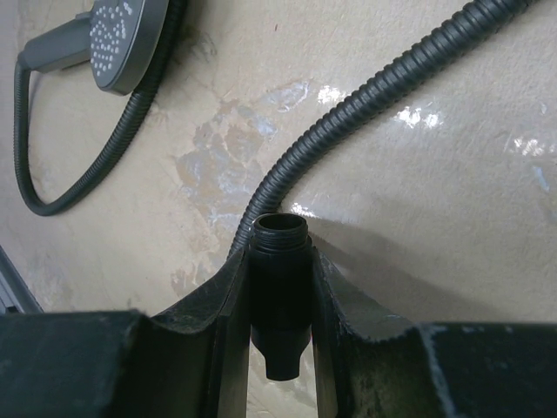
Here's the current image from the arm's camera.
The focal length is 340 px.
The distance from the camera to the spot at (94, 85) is 30.8 centimetres.
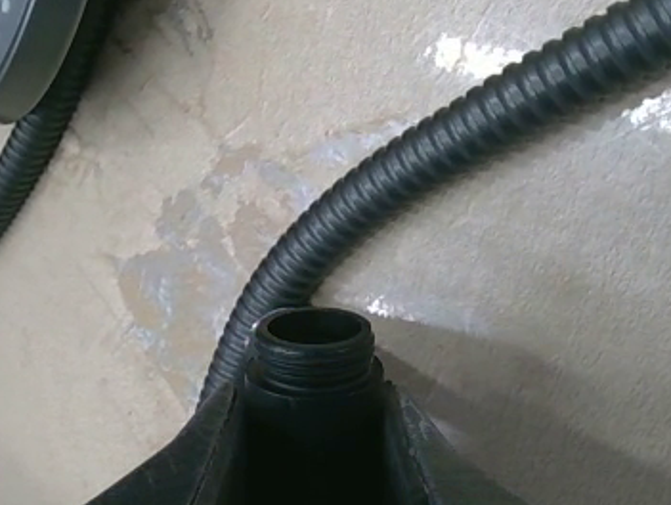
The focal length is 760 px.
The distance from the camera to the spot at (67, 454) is 25.5 centimetres.
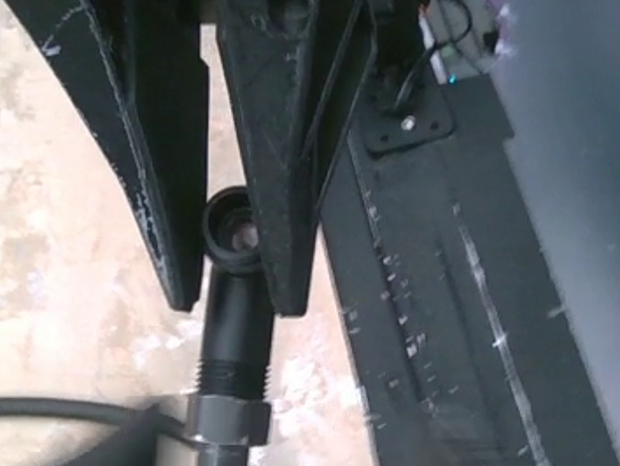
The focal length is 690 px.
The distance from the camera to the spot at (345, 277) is 50.3 centimetres.
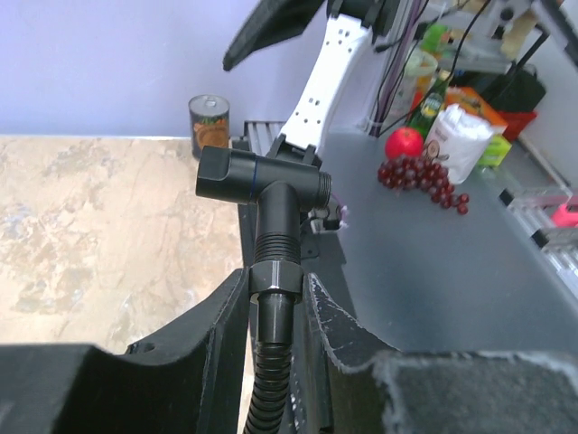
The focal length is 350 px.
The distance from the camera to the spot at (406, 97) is 82.9 centimetres.
